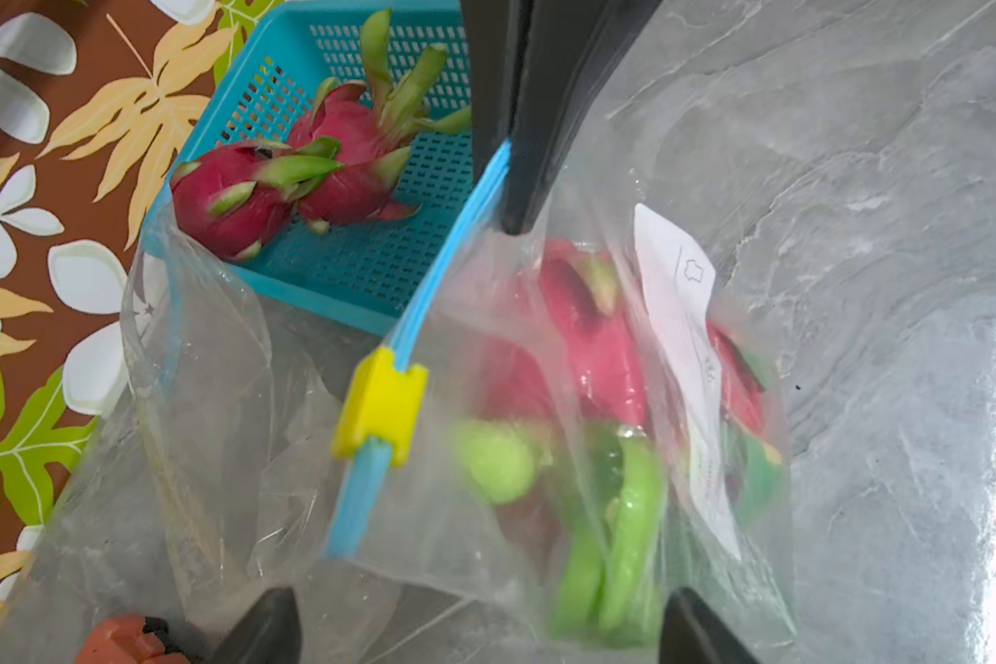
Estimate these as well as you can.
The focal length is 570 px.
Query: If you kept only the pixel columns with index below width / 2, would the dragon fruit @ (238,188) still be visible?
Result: Yes
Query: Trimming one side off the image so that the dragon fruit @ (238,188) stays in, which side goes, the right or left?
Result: Right
